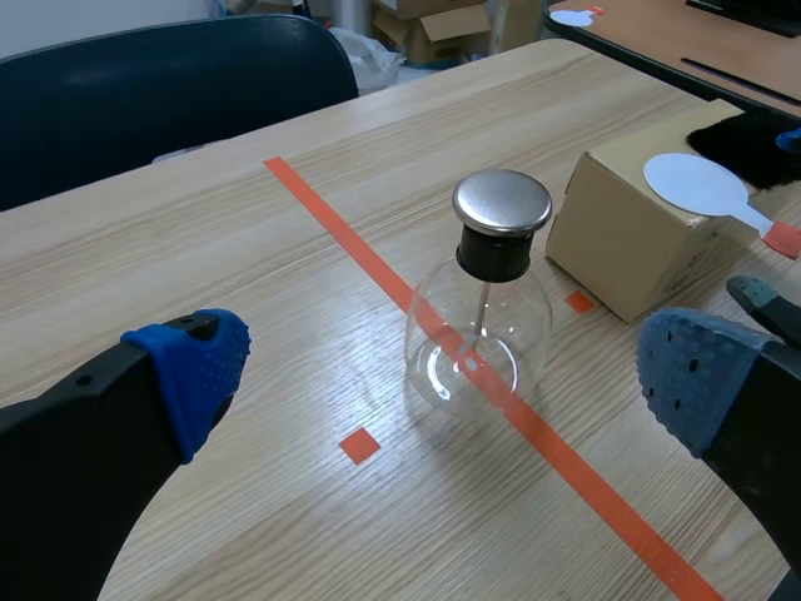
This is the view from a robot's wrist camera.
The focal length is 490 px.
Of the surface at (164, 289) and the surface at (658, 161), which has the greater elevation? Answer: The surface at (658, 161).
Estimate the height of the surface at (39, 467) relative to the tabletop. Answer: 23.8 cm.
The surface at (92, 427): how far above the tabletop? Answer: 23.4 cm.
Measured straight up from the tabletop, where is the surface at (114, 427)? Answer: 23.0 cm.
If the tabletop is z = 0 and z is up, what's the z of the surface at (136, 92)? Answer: 3.3 cm.
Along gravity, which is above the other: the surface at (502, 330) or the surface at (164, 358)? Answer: The surface at (164, 358).
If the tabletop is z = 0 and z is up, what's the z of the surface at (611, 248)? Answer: 5.0 cm.
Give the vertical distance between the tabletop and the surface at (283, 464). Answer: 0.0 cm.
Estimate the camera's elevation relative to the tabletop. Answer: 30.3 cm.
